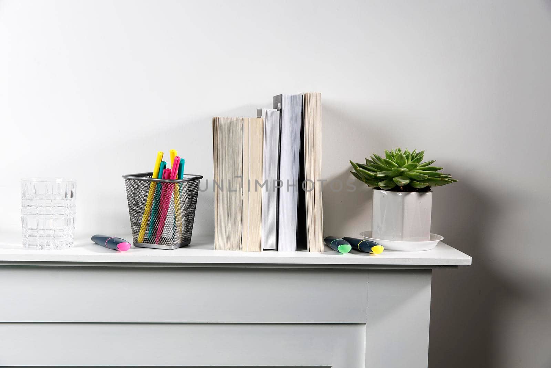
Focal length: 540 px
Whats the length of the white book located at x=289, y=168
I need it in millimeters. 213 mm
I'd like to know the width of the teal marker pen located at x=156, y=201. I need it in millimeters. 9 mm
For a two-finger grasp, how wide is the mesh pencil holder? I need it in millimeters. 91 mm
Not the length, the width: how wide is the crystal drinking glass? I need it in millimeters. 72 mm
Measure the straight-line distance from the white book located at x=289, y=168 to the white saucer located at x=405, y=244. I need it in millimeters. 188 mm
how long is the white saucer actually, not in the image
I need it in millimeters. 112 mm
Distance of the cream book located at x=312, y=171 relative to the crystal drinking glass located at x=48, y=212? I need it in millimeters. 359 mm
